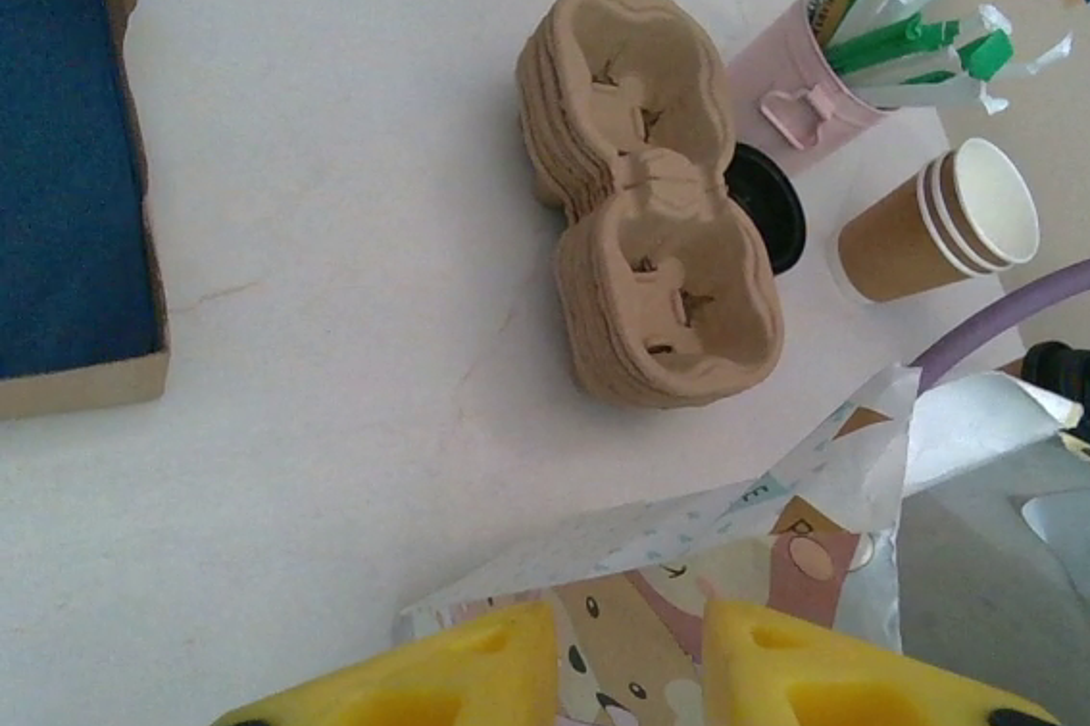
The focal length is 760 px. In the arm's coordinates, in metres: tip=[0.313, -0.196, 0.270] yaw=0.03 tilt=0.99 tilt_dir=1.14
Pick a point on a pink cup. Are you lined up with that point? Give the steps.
Pink cup: pixel (796, 110)
Spot straight below the gripper: (261, 664)
Error right in the image: about 0.231 m
Error up in the image: about 0.307 m
Image right, in the arm's axes = (cos(yaw), sin(yaw)) = (cos(0.03), sin(0.03)) = (1.000, 0.030)
Image up, in the arm's axes = (-sin(yaw), cos(yaw)) = (-0.030, 1.000)
Move = error right * image right + error up * image up = 0.231 * (1.000, 0.030) + 0.307 * (-0.030, 1.000) = (0.222, 0.314) m
Goal = tip + move = (0.313, -0.196) + (0.222, 0.314) = (0.535, 0.118) m
Distance to move = sqrt(0.222^2 + 0.314^2) = 0.385 m
Lined up (within 0.02 m)? 0.385 >= 0.02, so no
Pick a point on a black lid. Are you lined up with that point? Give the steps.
Black lid: pixel (758, 185)
Spot straight below the gripper: (261, 664)
Error right in the image: about 0.244 m
Error up in the image: about 0.288 m
Image right, in the arm's axes = (cos(yaw), sin(yaw)) = (cos(0.03), sin(0.03)) = (1.000, 0.030)
Image up, in the arm's axes = (-sin(yaw), cos(yaw)) = (-0.030, 1.000)
Move = error right * image right + error up * image up = 0.244 * (1.000, 0.030) + 0.288 * (-0.030, 1.000) = (0.235, 0.295) m
Goal = tip + move = (0.313, -0.196) + (0.235, 0.295) = (0.548, 0.099) m
Distance to move = sqrt(0.235^2 + 0.295^2) = 0.377 m
Lined up (within 0.02 m)? 0.377 >= 0.02, so no
